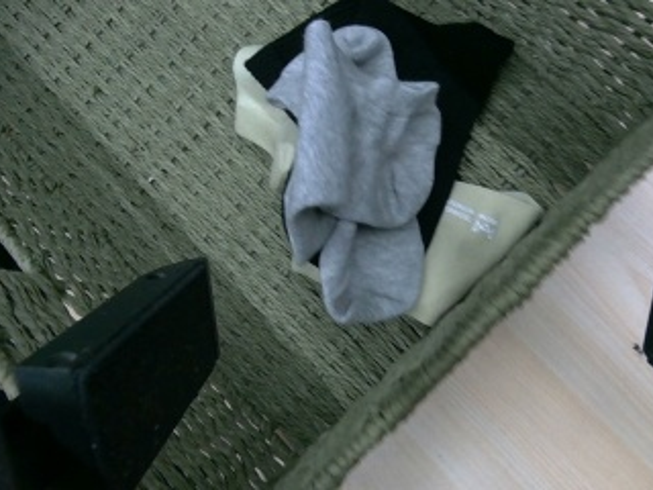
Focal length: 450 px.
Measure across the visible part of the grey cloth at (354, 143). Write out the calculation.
Physical size ~ 13.7 cm
Edges: (354, 27), (354, 321)
Size in the image = 321 - 27 = 294 px
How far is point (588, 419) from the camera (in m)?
0.235
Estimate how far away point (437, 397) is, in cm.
24.5
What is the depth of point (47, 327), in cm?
17.7
